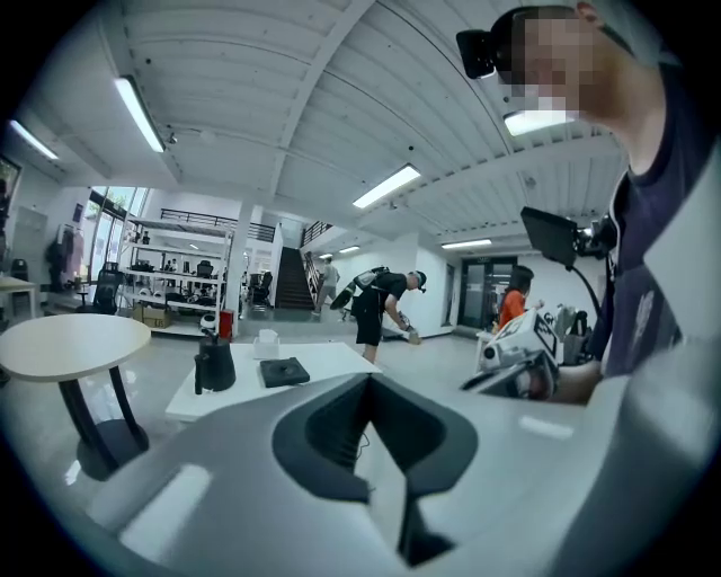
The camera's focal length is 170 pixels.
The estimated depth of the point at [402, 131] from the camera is 1.40 m.
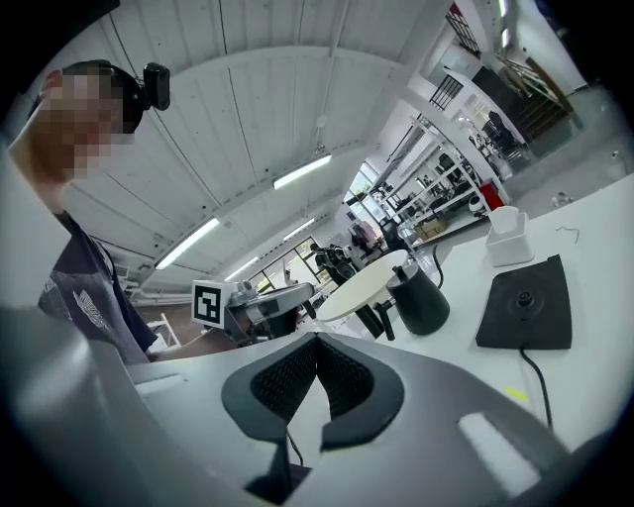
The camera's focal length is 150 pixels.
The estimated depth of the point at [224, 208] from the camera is 2.17 m.
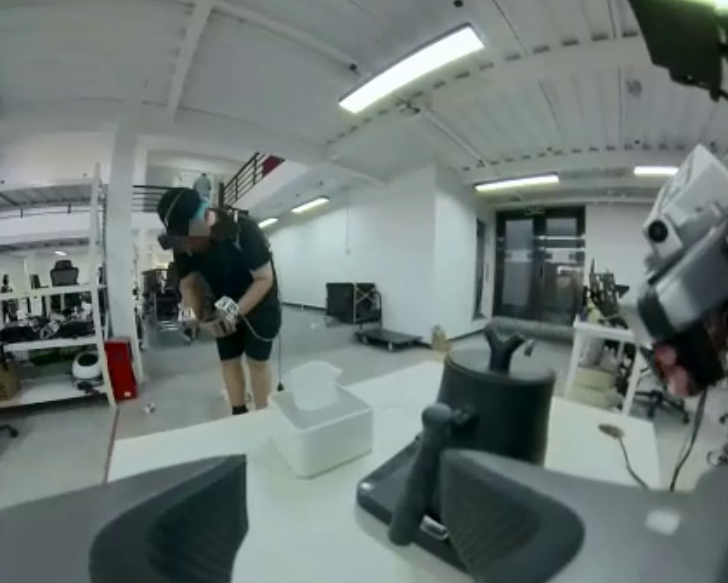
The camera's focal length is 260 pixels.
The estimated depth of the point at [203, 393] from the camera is 1.94 m.
